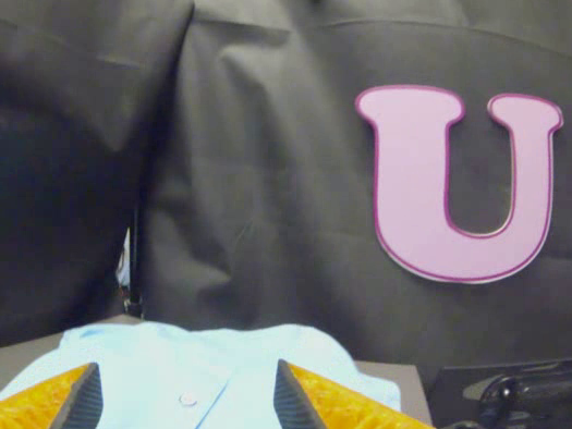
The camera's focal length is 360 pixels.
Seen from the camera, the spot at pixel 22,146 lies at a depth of 25.7 cm.
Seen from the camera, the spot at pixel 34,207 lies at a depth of 28.0 cm.
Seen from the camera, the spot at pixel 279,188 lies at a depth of 49.5 cm.
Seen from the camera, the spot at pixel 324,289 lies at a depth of 48.2 cm.
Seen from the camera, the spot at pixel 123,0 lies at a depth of 34.5 cm.
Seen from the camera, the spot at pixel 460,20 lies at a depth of 42.3 cm.
